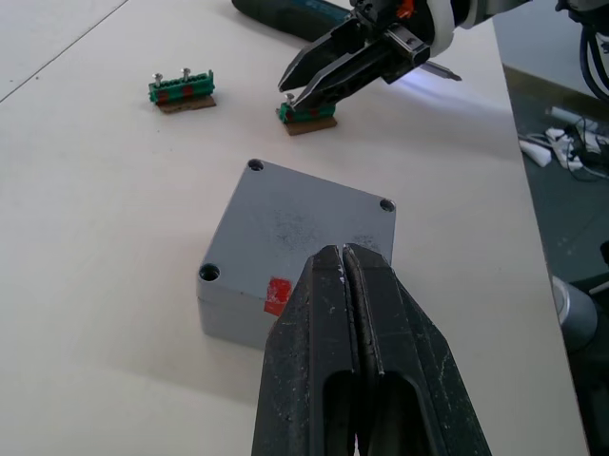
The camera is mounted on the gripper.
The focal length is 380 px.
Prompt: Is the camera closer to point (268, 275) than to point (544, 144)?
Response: Yes.

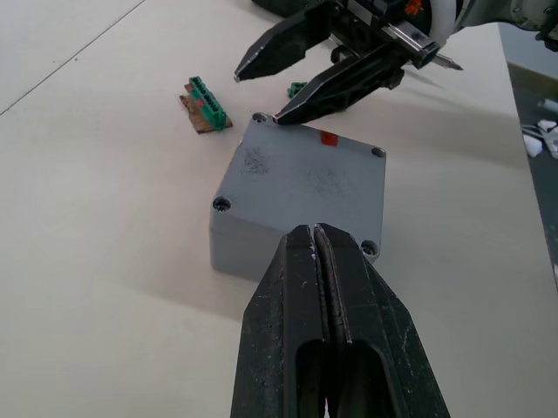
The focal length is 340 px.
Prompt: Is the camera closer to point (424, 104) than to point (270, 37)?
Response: No.

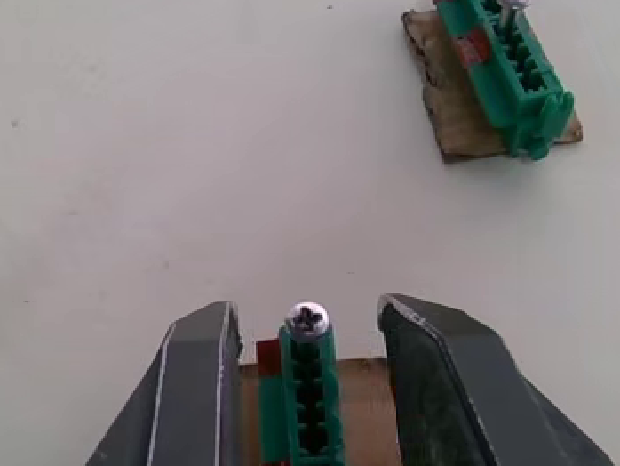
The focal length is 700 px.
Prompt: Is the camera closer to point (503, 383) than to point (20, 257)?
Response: Yes.

